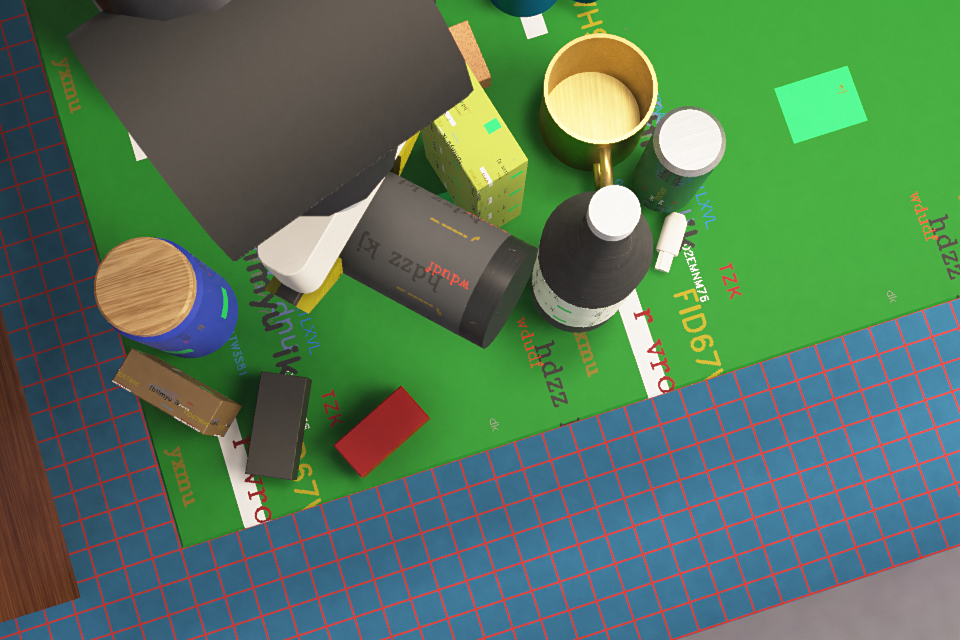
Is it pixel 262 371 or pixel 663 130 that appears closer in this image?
pixel 663 130

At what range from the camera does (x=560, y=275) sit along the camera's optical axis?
82.3 cm

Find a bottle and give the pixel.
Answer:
(590, 258)

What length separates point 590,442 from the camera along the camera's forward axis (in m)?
1.720

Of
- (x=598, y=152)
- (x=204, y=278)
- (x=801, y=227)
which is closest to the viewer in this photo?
(x=204, y=278)

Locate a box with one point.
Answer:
(478, 158)

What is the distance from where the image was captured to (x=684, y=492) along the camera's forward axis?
171.1 cm

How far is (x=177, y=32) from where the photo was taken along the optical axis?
0.434 meters

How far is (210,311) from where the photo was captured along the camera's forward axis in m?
0.919

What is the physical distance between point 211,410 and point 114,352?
86.2 centimetres

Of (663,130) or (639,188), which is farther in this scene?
(639,188)

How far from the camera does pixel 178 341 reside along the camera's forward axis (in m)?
0.908

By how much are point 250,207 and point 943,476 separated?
58.04 inches

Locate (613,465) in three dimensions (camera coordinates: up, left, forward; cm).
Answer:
(-20.1, -18.5, 171.6)

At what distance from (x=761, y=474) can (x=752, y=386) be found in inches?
4.80

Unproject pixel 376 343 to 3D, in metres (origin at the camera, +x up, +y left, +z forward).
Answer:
(-0.019, 0.085, 1.015)

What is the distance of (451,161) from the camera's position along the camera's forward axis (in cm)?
88.5

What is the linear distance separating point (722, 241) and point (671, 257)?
47mm

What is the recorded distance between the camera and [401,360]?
39.90 inches
